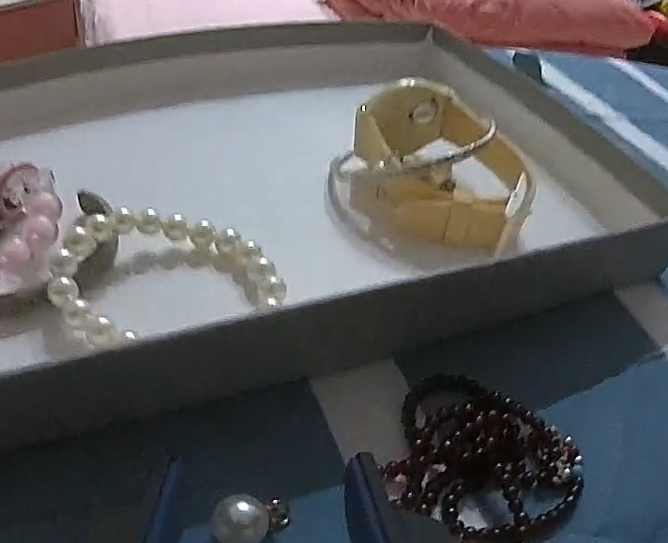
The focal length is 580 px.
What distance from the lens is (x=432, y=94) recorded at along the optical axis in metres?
0.23

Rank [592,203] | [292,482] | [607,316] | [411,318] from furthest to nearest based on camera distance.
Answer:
[592,203]
[607,316]
[411,318]
[292,482]

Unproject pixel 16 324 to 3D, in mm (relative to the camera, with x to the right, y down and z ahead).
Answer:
(-100, 15, 163)

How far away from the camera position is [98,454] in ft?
0.45

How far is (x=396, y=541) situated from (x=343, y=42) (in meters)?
0.29

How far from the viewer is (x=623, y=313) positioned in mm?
203

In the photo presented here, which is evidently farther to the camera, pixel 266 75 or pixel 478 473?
pixel 266 75

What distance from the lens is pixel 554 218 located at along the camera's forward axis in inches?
9.52

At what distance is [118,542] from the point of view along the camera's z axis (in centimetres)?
8.0

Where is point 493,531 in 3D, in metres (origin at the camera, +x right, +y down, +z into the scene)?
(0.042, 0.064, 0.131)

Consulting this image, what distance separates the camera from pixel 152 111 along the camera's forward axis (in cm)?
27.7

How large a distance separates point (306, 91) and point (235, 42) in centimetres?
4.8

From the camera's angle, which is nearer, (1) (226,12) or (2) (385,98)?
(2) (385,98)

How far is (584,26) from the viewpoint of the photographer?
1.17 meters

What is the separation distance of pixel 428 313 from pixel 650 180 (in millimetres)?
136

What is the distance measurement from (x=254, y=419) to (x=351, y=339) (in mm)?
34

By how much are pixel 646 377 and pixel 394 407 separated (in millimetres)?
96

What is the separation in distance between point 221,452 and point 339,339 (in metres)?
0.04

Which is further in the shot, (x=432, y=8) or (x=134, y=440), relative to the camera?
(x=432, y=8)

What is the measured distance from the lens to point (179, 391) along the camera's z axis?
140 mm

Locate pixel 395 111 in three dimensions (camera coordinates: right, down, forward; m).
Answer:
(0.026, -0.066, 0.233)

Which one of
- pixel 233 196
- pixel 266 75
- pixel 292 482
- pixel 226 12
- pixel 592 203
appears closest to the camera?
pixel 292 482

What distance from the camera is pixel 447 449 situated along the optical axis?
145 millimetres
